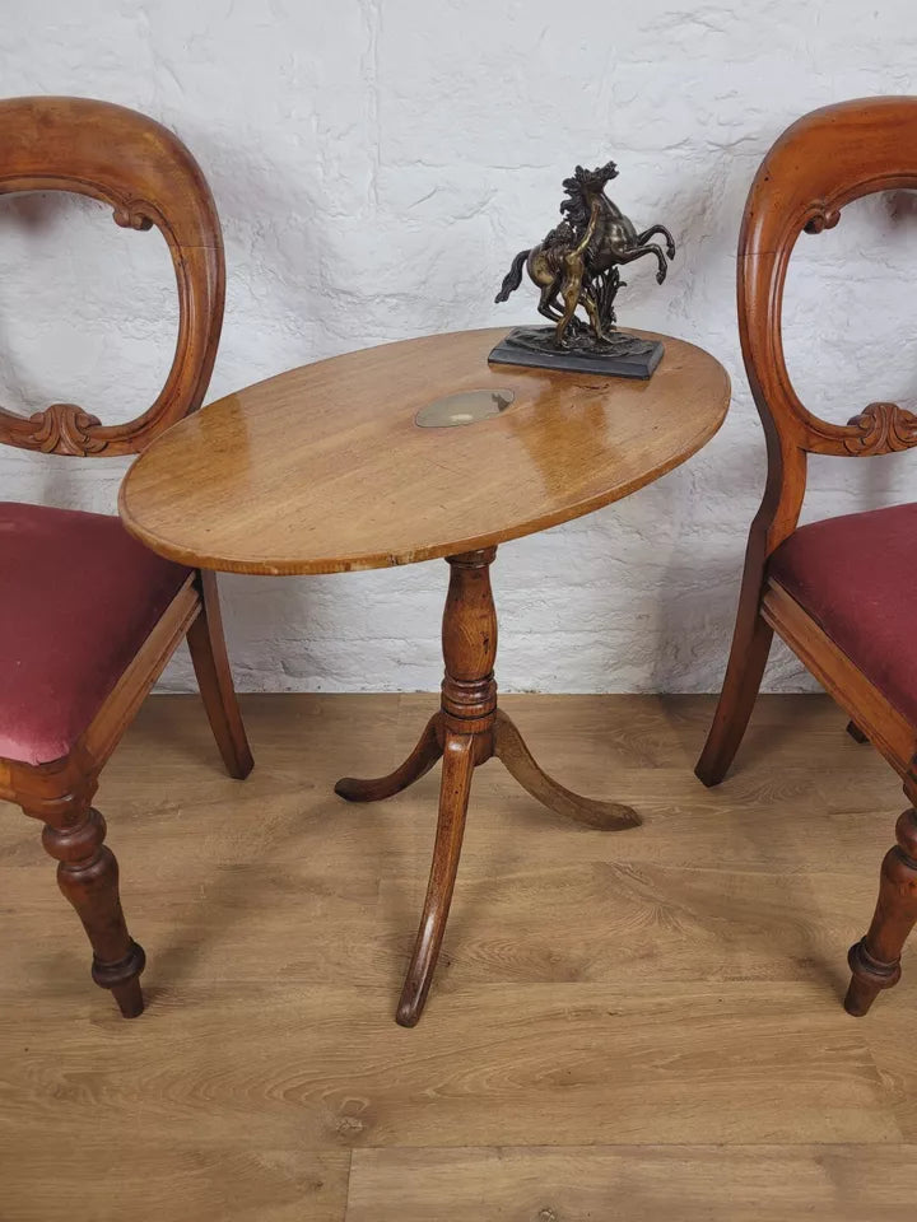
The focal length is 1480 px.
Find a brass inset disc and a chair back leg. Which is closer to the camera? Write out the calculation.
Brass inset disc: at (464, 409), depth ≈ 150.6 cm
Chair back leg: at (738, 675), depth ≈ 184.3 cm
Depths: 150.6 < 184.3
Closer: brass inset disc
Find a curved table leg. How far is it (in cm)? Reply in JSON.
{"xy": [441, 875], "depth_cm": 167.3}
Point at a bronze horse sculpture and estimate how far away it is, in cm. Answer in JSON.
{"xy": [586, 257], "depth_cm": 156.9}
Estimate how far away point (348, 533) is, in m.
1.279
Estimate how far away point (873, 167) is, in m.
1.630
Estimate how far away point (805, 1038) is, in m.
1.602
